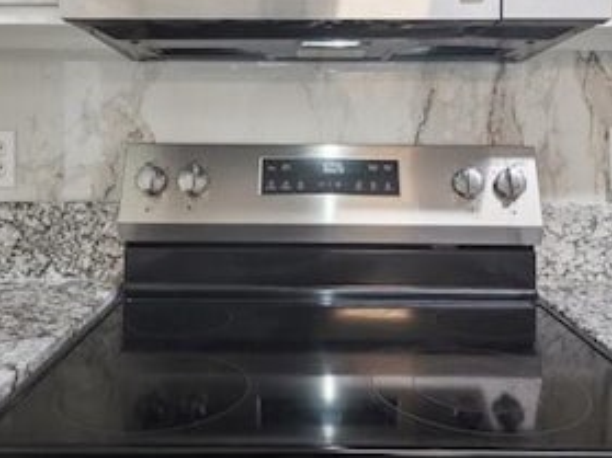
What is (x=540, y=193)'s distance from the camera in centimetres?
141

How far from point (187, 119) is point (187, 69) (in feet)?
0.32

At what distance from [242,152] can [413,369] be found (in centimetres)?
52

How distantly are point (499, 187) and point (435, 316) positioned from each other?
262 millimetres

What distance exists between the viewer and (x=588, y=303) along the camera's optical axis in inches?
51.6

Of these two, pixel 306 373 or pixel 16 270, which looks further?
pixel 16 270

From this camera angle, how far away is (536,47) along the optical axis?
1.23m

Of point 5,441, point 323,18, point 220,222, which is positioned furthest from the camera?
point 220,222

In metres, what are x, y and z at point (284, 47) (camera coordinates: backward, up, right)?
(-1.25, 0.32, -0.04)

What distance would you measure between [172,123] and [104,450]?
75 cm

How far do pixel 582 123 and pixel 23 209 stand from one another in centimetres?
110

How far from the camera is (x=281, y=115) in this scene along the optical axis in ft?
4.58

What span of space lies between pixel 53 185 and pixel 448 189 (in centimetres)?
76

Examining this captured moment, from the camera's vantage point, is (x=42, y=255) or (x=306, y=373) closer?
(x=306, y=373)

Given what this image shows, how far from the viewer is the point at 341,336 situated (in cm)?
119

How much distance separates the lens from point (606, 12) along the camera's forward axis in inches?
38.1

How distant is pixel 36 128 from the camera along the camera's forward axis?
142 centimetres

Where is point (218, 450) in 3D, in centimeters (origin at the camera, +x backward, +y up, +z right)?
(-78, -22, -9)

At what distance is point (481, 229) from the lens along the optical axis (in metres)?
1.33

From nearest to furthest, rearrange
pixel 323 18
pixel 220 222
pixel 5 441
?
pixel 5 441 → pixel 323 18 → pixel 220 222

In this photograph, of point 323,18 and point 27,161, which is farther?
point 27,161

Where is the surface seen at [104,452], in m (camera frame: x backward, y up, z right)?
(-0.78, -0.22, -0.21)

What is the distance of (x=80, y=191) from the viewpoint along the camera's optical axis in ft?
4.69
